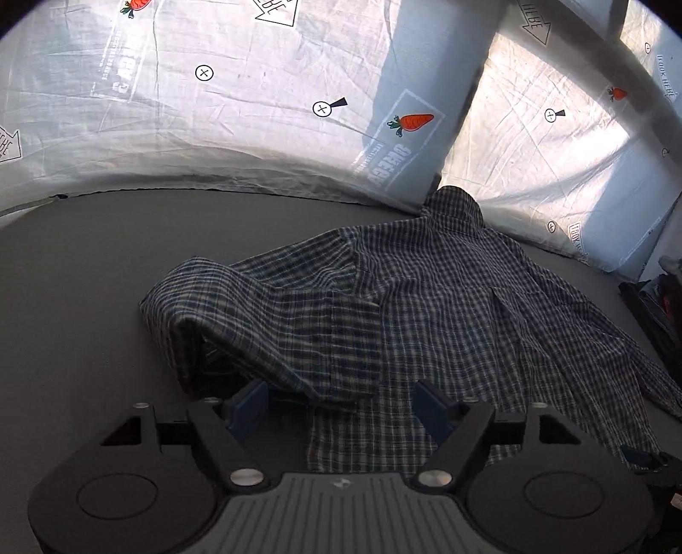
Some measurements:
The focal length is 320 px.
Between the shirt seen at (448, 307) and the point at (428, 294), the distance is 29 millimeters.
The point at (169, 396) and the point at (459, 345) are 277 millimeters apart.
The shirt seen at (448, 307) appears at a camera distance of 357 millimeters.
